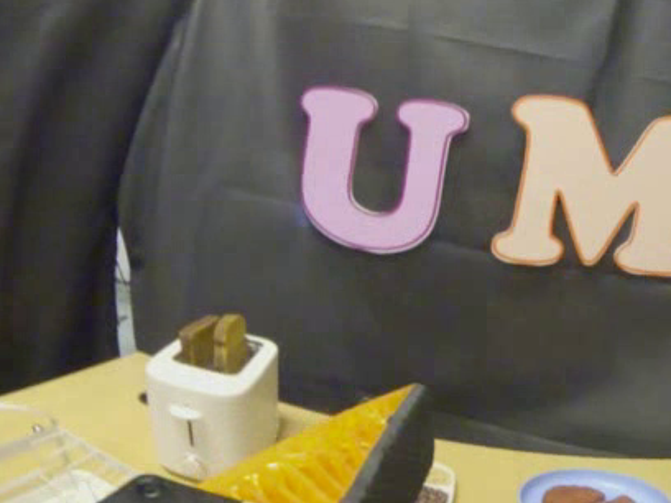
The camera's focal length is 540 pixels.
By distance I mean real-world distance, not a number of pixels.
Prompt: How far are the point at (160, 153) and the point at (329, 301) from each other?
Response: About 19.9 inches

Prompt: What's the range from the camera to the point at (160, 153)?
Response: About 43.4 inches

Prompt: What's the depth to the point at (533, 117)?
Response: About 32.9 inches

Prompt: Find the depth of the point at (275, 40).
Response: About 39.4 inches

